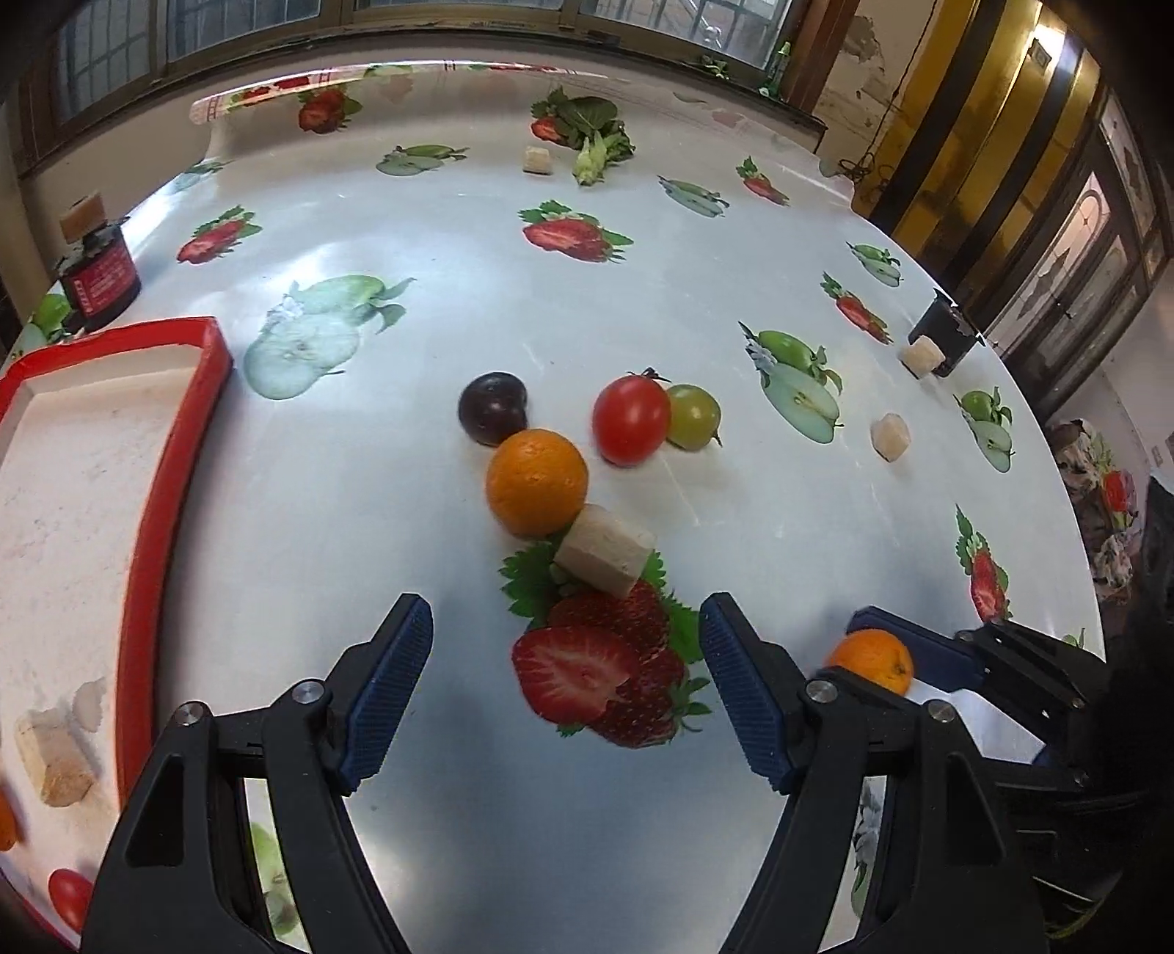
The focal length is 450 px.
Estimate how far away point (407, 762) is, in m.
0.110
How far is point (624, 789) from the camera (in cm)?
11.7
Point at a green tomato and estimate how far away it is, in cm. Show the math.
Location: (695, 415)
Endpoints: (694, 385), (694, 450)
Apparent size = 450 − 385 = 65 px
True size ≈ 2.7 cm
Depth = focal length × true size / apparent size = 450 × 2.7 / 65 = 18.7 cm
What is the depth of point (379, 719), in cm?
7.6
